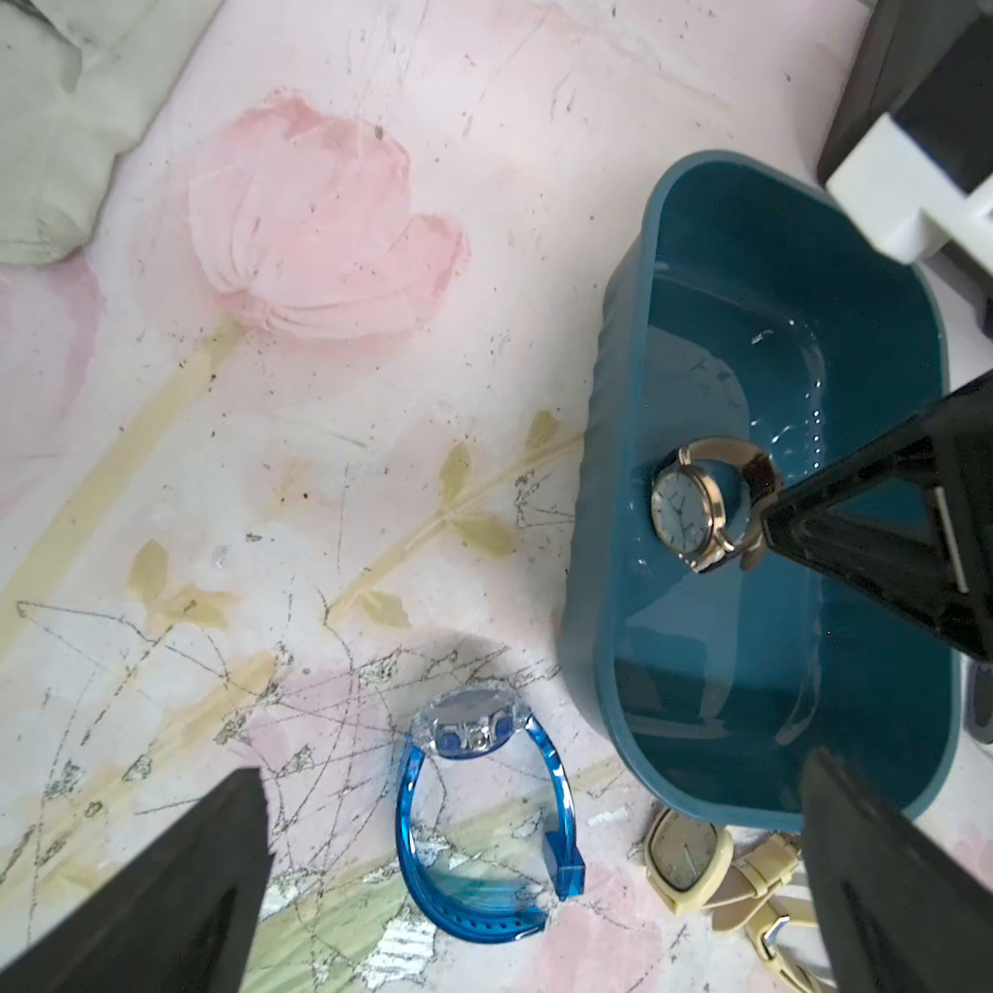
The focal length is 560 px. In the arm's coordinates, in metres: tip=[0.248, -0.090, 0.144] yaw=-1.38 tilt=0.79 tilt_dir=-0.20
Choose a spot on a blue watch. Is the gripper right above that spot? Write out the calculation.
Blue watch: pixel (469, 721)
Going straight down, the gripper lands at: (425, 714)
Gap right in the picture ≈ 0.013 m
Gap up in the picture ≈ -0.001 m
Picture right, in the arm's axes = (cos(yaw), sin(yaw)) = (cos(-1.38), sin(-1.38)) = (0.190, -0.982)
Picture up, in the arm's axes = (-sin(yaw), cos(yaw)) = (0.982, 0.190)
Move = gap right × picture right + gap up × picture up = 0.013 × (0.190, -0.982) + (-0.001) × (0.982, 0.190) = (0.001, -0.013) m
Target = tip + move = (0.248, -0.090) + (0.001, -0.013) = (0.249, -0.103) m
Length of the move = √(0.001² + (-0.013)²) = 0.013 m
Lined up (within 0.02 m)? 0.013 < 0.02, so yes
